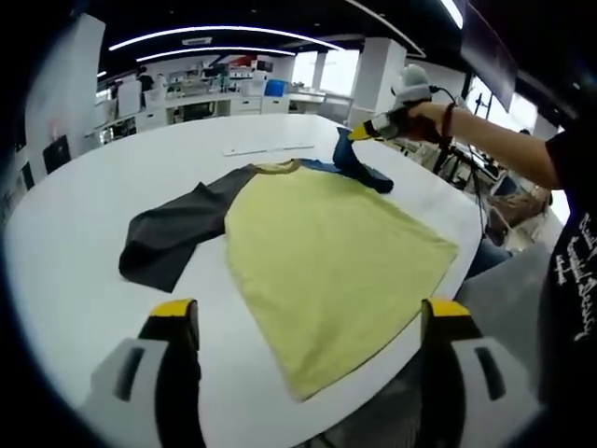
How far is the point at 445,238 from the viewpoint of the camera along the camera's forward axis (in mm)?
347

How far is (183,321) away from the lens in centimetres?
7.2

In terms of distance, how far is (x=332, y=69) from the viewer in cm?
478.4

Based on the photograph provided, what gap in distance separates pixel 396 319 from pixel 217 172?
0.445m

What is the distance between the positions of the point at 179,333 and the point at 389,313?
0.226 metres

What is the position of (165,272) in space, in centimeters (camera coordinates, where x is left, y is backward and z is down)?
(18.4, -20.0, 6.8)

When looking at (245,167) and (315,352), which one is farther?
(245,167)

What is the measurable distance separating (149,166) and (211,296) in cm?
45.5

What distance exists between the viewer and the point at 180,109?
2.242 m

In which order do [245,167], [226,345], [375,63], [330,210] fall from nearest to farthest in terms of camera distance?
[226,345]
[330,210]
[245,167]
[375,63]

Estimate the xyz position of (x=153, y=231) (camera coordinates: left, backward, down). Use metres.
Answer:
(0.240, -0.237, 0.020)

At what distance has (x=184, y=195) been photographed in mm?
326

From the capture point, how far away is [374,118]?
310mm

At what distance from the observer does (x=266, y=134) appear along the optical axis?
683 mm

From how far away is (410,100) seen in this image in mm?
257

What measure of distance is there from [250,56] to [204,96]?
4.721m

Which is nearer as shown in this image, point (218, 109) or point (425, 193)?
point (425, 193)
